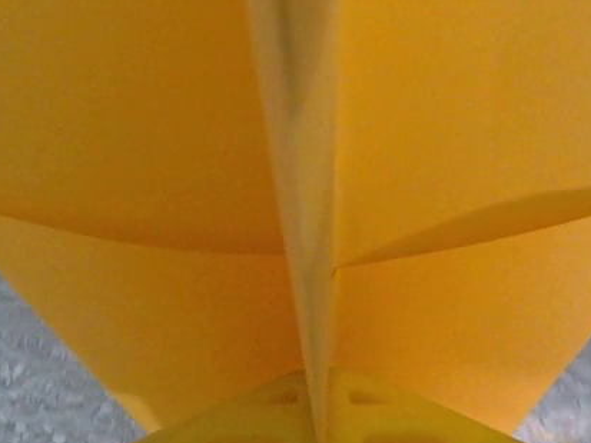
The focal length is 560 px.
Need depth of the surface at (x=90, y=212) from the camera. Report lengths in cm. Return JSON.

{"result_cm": 7.4}

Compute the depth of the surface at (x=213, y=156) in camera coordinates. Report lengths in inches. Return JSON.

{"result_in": 2.8}

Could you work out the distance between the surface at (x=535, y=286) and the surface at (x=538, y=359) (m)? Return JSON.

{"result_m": 0.017}

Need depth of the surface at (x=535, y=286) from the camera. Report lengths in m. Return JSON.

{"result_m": 0.080}

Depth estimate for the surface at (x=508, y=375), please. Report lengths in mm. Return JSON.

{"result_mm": 91}

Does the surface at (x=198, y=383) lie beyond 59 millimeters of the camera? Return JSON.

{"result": true}

